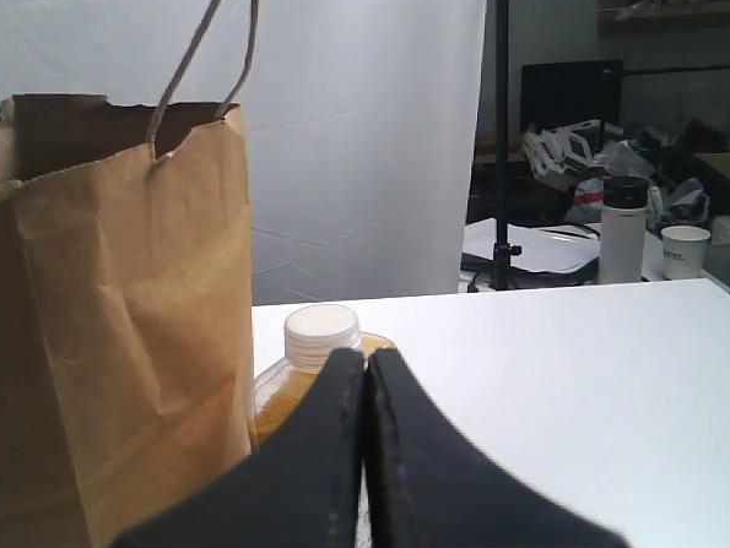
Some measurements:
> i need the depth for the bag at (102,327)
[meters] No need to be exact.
0.23 m
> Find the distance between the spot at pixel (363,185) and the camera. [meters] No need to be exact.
1.07 m
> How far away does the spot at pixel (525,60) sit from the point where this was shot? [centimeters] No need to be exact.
365 cm
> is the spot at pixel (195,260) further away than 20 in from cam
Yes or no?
no
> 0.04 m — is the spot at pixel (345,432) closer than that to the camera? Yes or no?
no
